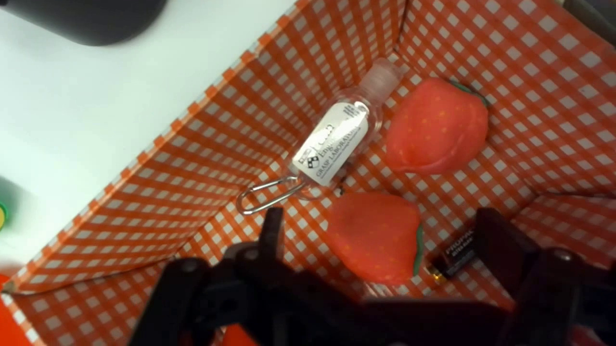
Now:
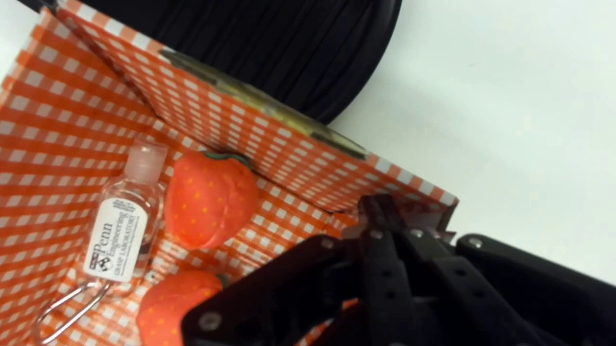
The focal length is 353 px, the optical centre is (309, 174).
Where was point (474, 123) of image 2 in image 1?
out of view
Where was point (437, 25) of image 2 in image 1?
out of view
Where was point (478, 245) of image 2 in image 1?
on the gripper
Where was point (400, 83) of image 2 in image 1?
out of view
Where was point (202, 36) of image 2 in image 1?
out of view
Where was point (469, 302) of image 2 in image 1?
on the gripper
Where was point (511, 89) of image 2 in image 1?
out of view
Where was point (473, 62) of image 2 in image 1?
out of view
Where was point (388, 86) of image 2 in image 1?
out of view
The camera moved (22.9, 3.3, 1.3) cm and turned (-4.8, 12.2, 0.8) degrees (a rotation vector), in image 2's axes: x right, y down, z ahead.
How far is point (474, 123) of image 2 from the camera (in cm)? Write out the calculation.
Match in image 1: out of view, so can't triangulate
Depth ≈ 24.4 cm
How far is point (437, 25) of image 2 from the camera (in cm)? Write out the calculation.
Match in image 1: out of view, so can't triangulate
Depth ≈ 24.0 cm
